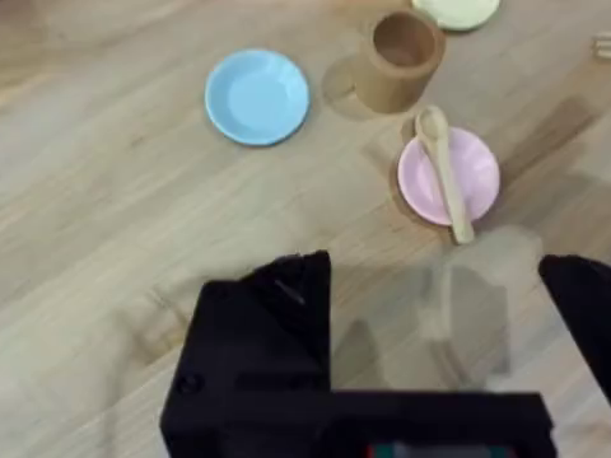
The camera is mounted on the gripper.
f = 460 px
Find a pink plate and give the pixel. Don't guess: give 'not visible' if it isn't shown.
<477, 177>
